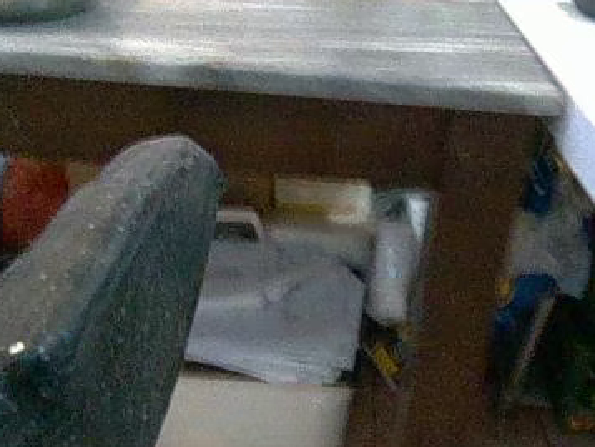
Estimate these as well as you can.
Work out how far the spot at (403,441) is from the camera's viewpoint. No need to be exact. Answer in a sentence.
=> Looking through the camera, the spot at (403,441) is about 25 inches away.
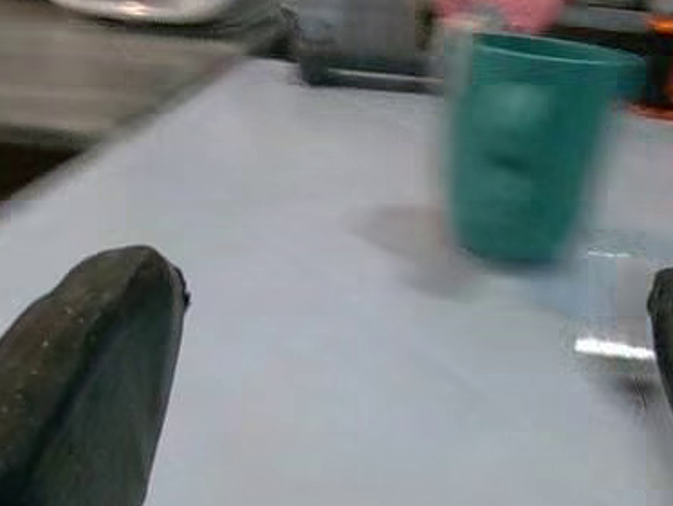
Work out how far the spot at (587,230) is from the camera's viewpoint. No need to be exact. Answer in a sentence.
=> Looking through the camera, the spot at (587,230) is about 15 inches away.
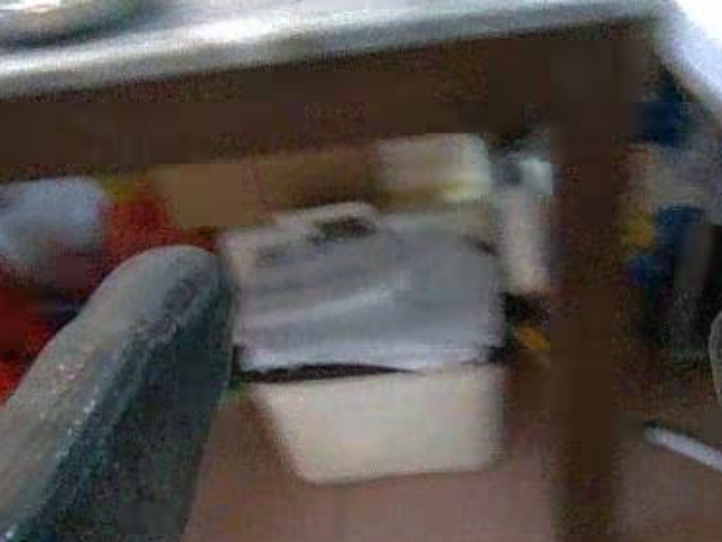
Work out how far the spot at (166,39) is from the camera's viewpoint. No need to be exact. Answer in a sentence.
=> Looking through the camera, the spot at (166,39) is about 20 inches away.
